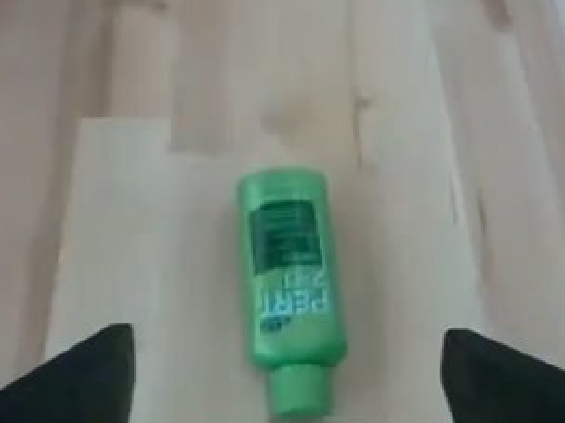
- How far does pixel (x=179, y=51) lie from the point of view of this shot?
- 30.7 cm
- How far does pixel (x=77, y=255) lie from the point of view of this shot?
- 24.7 cm
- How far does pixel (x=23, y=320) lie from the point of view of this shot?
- 23.1 cm
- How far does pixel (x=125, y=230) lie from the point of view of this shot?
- 25.5 cm
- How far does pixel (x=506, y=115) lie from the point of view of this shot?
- 30.7 cm
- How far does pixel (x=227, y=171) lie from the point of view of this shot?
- 27.4 cm
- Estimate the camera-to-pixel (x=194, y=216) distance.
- 26.2 cm
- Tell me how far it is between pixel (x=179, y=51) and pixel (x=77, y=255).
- 12.1 cm
